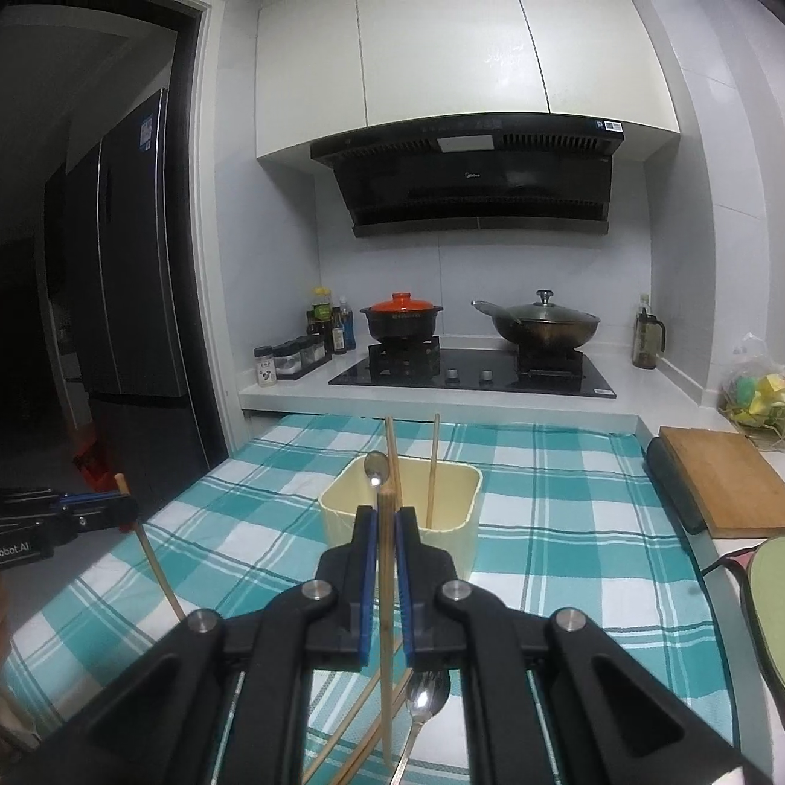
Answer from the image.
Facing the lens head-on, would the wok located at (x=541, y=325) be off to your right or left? Left
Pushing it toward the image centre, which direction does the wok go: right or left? Left
